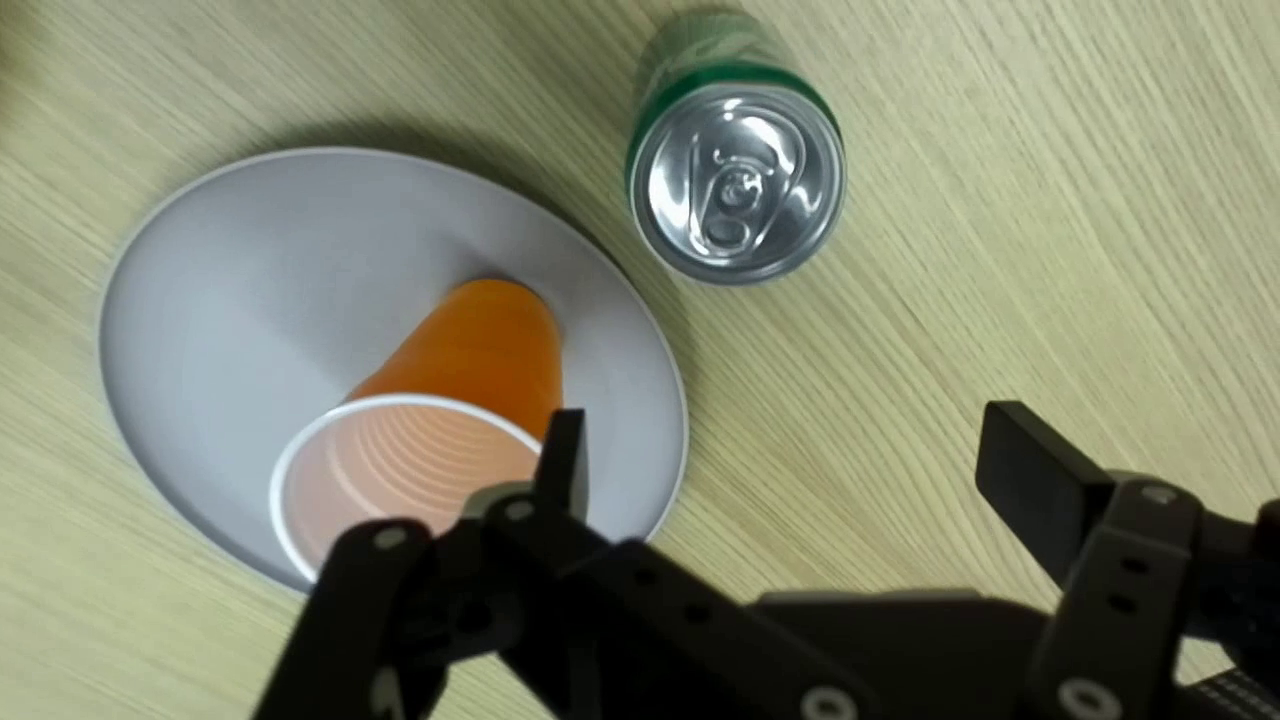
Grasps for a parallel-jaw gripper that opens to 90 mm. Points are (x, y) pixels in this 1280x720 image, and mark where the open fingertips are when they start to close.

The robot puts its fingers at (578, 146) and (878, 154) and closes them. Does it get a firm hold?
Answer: Yes

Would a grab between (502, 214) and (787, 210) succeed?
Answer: No

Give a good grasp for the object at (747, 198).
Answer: [[599, 192], [865, 112]]

